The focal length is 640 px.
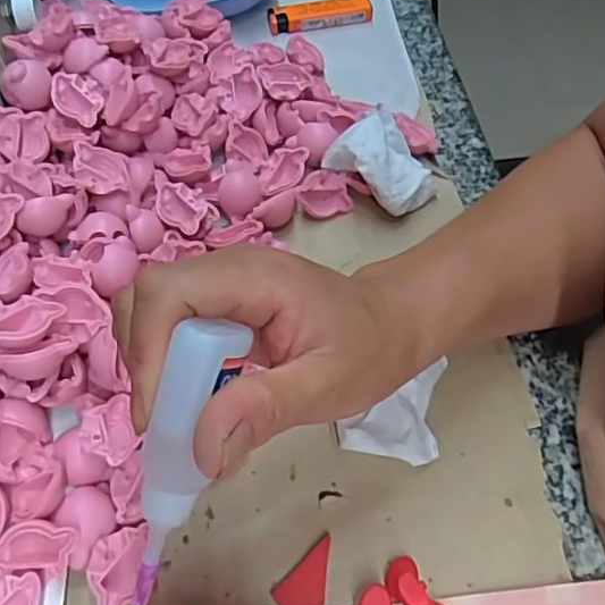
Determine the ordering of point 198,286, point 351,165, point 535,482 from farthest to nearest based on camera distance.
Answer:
point 351,165 > point 535,482 > point 198,286

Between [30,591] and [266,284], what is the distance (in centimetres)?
16.8

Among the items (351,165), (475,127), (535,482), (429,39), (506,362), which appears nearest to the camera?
(535,482)

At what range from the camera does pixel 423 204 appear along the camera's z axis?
396mm

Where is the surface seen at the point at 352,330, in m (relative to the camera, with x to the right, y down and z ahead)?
(0.017, 0.009, 0.220)

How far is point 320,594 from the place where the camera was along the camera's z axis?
28.4cm

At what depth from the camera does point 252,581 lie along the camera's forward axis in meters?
0.29

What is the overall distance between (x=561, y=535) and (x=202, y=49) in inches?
13.55

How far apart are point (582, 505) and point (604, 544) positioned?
17 millimetres

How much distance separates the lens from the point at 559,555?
29.7 cm

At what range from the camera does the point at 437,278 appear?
27.4 cm

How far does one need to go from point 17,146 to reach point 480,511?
1.011 feet

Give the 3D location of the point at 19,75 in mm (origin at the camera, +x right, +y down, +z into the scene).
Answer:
(-161, -129, 348)

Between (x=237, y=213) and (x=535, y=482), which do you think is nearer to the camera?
(x=535, y=482)

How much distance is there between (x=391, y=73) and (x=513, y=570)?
33.0cm

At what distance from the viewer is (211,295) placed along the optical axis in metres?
0.19

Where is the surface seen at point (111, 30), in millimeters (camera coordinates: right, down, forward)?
(-124, -178, 399)

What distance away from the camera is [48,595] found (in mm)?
271

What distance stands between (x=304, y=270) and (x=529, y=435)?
0.571ft

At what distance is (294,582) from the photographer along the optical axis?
28.6cm

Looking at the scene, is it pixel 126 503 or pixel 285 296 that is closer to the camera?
pixel 285 296

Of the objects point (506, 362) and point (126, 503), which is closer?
point (126, 503)

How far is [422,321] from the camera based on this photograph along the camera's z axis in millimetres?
257
